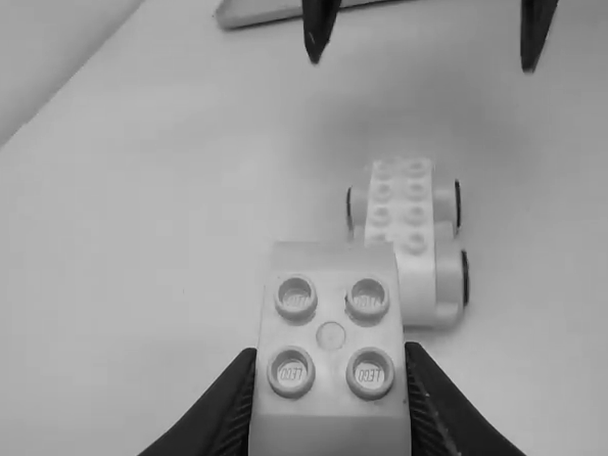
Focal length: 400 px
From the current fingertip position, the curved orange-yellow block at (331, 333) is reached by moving 0.0 cm to the right, 1.3 cm up and 0.2 cm back.
